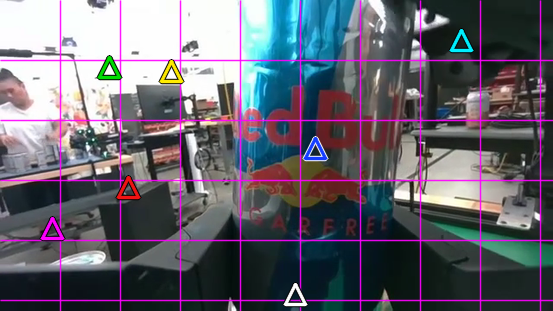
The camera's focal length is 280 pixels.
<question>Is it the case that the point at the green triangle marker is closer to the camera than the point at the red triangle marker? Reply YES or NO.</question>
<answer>NO</answer>
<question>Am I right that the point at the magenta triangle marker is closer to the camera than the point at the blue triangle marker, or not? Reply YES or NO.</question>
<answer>NO</answer>
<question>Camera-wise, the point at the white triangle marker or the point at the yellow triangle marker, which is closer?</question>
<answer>the point at the white triangle marker</answer>
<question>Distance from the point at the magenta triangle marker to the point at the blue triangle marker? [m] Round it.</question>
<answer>~3.6m</answer>
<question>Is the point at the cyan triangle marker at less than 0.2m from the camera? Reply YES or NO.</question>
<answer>YES</answer>
